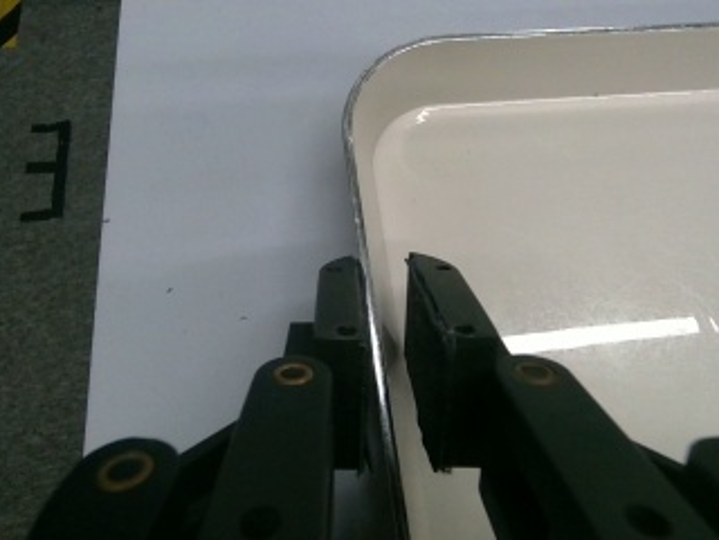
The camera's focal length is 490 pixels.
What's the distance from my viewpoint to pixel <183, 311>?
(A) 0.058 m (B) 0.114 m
B
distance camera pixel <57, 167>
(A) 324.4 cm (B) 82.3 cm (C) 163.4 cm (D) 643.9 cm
B
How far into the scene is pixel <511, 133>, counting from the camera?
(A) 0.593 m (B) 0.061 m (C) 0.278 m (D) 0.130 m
D
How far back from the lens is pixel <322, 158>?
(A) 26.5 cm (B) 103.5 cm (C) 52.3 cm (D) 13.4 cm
D
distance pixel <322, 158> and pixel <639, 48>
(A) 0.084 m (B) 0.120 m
A
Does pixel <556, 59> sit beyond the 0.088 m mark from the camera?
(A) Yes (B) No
A
